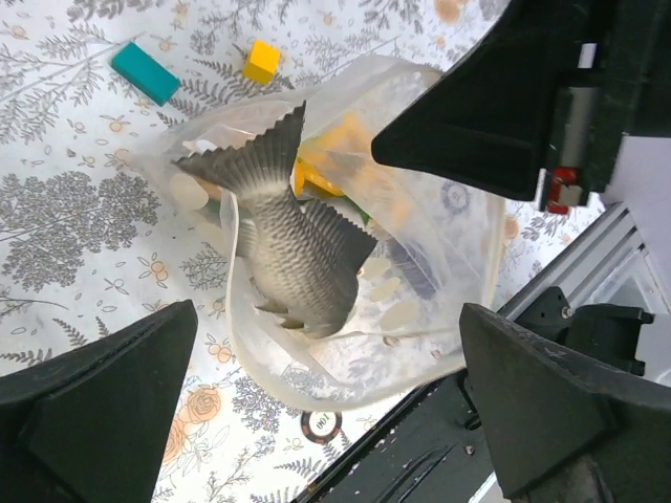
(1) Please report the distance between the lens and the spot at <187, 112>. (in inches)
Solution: 15.6 in.
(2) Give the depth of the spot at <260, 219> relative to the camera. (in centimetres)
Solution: 21.8 cm.
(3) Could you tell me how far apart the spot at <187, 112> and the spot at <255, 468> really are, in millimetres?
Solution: 313 mm.
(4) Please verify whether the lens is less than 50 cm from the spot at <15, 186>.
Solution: Yep.
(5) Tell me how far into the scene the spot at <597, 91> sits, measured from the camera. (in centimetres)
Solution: 14.4 cm.
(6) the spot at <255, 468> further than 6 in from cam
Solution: Yep.
